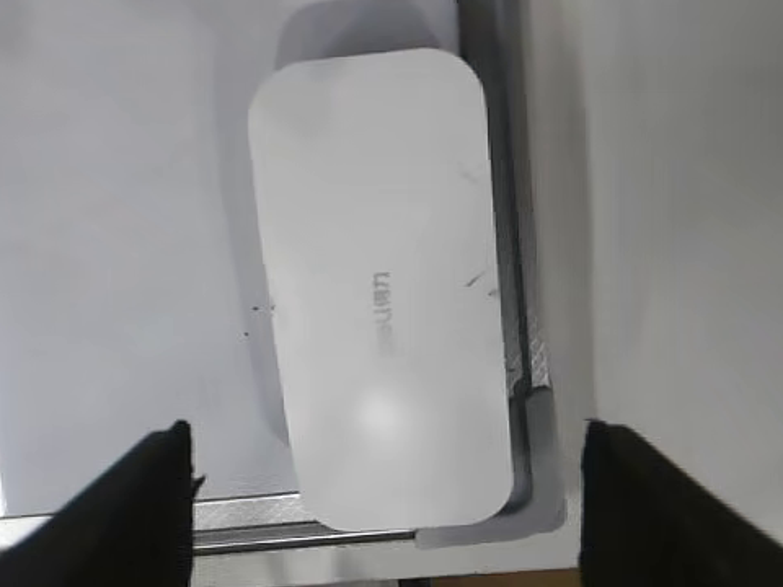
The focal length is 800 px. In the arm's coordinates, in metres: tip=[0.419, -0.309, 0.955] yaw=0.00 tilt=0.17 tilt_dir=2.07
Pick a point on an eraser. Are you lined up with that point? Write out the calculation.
Eraser: at (379, 284)
Spot straight below the gripper: (404, 312)
Offset right in the image ≈ -0.007 m
Offset up in the image ≈ 0.007 m
Image right, in the arm's axes = (cos(yaw), sin(yaw)) = (cos(0.00), sin(0.00)) = (1.000, 0.000)
Image up, in the arm's axes = (-sin(yaw), cos(yaw)) = (0.000, 1.000)
Move = offset right · image right + offset up · image up = -0.007 · (1.000, 0.000) + 0.007 · (0.000, 1.000) = (-0.007, 0.007) m
Goal = tip + move = (0.419, -0.309) + (-0.007, 0.007) = (0.412, -0.302) m
Length of the move = √((-0.007)² + 0.007²) = 0.010 m
Lined up (within 0.02 m)? 0.010 < 0.02, so yes
